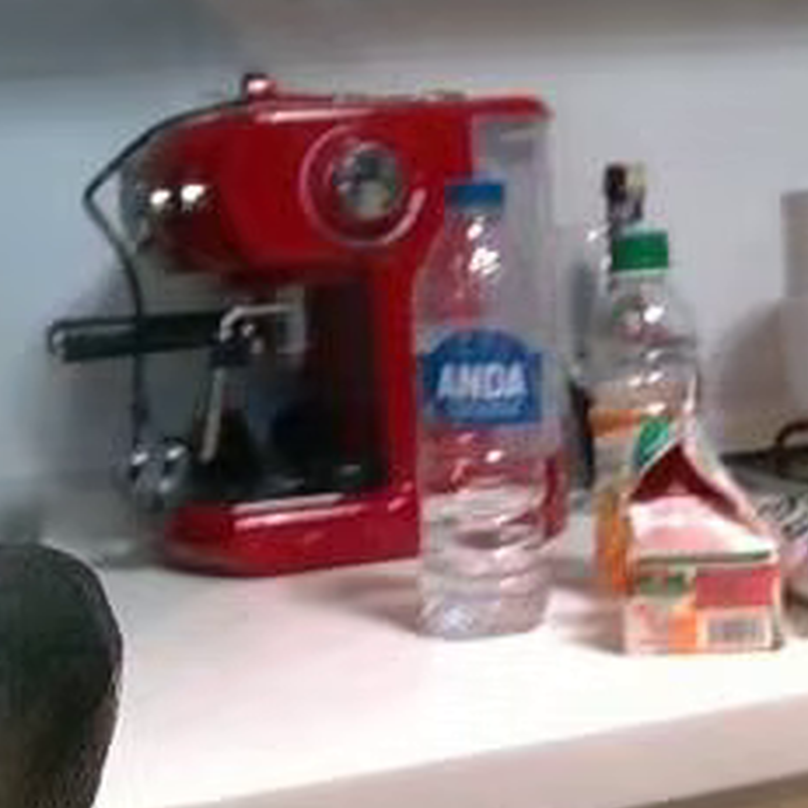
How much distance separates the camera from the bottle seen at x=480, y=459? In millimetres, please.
About 652 mm.
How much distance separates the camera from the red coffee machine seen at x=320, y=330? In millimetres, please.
About 914 mm.
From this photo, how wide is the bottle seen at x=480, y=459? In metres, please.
About 0.056 m.
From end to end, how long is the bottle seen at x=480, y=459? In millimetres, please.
About 209 mm.
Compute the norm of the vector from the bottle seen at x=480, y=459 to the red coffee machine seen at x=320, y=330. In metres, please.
About 0.292 m.
